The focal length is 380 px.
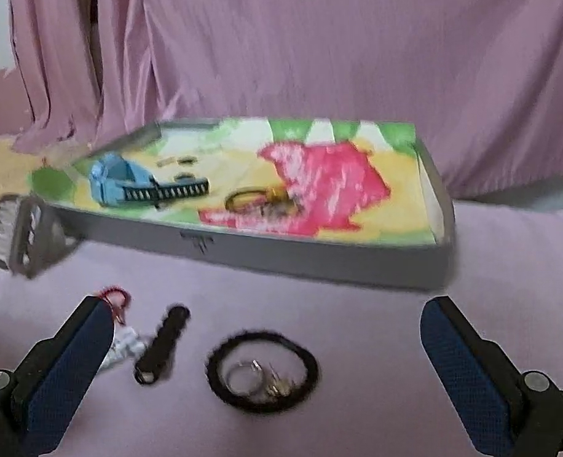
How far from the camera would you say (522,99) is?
849 millimetres

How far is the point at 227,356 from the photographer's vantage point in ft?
0.643

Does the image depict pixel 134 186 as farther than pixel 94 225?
Yes

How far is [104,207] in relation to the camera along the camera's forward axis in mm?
330

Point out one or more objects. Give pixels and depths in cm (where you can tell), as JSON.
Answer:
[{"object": "red string bracelet", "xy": [115, 299]}, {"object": "black clip", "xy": [162, 344], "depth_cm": 19.5}, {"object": "blue watch", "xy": [132, 182]}, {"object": "grey tray", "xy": [292, 255], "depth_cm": 23.8}]

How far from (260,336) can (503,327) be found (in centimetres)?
15.1

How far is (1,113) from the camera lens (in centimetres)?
161.9

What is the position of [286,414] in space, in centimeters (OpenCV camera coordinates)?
(0.3, 8.9, 16.6)

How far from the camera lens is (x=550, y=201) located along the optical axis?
1.085 meters

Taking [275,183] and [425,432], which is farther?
[275,183]

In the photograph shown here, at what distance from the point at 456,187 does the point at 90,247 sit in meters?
0.995

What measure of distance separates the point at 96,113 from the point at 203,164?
122.1 cm

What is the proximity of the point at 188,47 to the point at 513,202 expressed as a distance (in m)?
1.158

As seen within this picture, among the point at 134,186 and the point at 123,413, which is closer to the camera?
the point at 123,413

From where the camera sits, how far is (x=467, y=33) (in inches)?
33.01

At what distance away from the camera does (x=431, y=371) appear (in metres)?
0.183

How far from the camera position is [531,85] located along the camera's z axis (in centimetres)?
82.5

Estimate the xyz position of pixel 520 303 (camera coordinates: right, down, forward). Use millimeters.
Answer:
(164, 55, 220)
